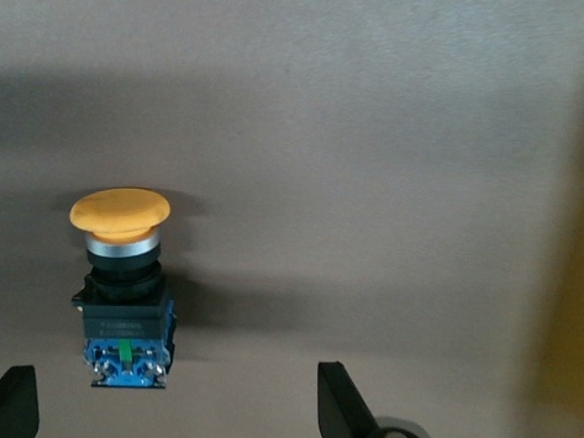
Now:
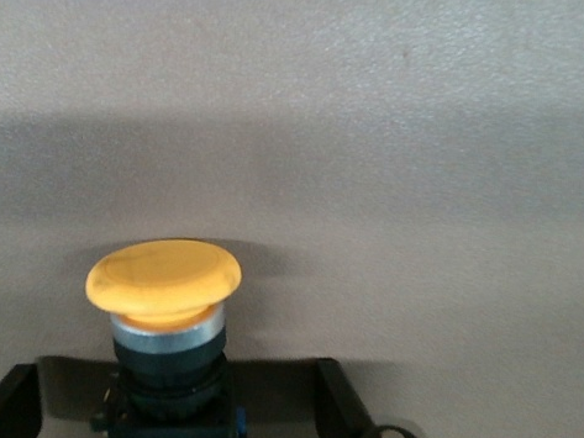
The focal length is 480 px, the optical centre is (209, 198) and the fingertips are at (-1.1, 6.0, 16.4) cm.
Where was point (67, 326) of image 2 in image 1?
[58, 244]
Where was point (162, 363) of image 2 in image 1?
[116, 264]
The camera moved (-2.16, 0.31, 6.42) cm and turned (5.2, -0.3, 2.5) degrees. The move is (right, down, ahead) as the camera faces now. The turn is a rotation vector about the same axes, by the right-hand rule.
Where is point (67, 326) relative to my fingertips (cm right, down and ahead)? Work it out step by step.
Match in image 1: (58, 244)
Lens distortion: small
Corrected for the turn = (58, 244) rotated by (-5.2, 0.3, -2.5) degrees = (62, 295)
Disparity in y = 295 − 326 = -31 px
Pixels from centre = 295 − 198 = 97 px
Depth = (focal length × move down − pixels from centre × move ahead) ÷ disparity = (480 × 0.31 − 97 × 6.42) ÷ (-31) = (148.8 − 622.74) ÷ (-31) = -473.94 ÷ (-31) = 15.3 cm
Right of the camera = (x − centre x) × depth ÷ focal length = (67 − 209) × 15.3 ÷ 480 = -4.5 cm
Down from the camera = (y − centre y) × depth ÷ focal length = (326 − 198) × 15.3 ÷ 480 = 4.1 cm
Offset = (right, down, depth) − fingertips = (-4.5, 4.1, 15.3) − (-1.1, 6.0, 16.4) = (-3.4, -1.9, -1.1) cm
Between the fingers? no
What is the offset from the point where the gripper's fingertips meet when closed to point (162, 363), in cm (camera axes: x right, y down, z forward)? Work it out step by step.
Match in image 1: (116, 264)
Lens distortion: small
Corrected for the turn = (116, 264) rotated by (-5.2, 0.3, -2.5) degrees = (121, 313)
Disparity in y = 313 − 363 = -50 px
Pixels from centre = 313 − 198 = 115 px
Depth = (focal length × move down − pixels from centre × move ahead) ÷ disparity = (480 × 0.31 − 115 × 6.42) ÷ (-50) = (148.8 − 738.3) ÷ (-50) = -589.5 ÷ (-50) = 11.8 cm
Right of the camera = (x − centre x) × depth ÷ focal length = (162 − 209) × 11.8 ÷ 480 = -1.2 cm
Down from the camera = (y − centre y) × depth ÷ focal length = (363 − 198) × 11.8 ÷ 480 = 4.1 cm
Offset = (right, down, depth) − fingertips = (-1.2, 4.1, 11.8) − (-1.1, 6.0, 16.4) = (-0.1, -1.9, -4.6) cm
Between the fingers? no
